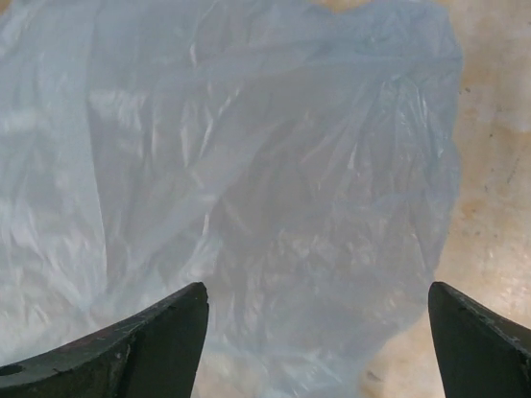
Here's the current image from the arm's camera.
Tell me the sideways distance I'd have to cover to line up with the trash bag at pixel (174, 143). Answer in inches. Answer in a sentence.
The left-right offset of the trash bag at pixel (174, 143) with respect to the end effector is 4.0 in left.
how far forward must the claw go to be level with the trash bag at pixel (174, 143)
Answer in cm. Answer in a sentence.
Depth-wise, along the approach, the trash bag at pixel (174, 143) lies in front of the fingers by 15.2 cm.
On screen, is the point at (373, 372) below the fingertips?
Yes.
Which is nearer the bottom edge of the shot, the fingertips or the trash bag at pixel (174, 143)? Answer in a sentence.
The fingertips are closer to the bottom edge than the trash bag at pixel (174, 143).
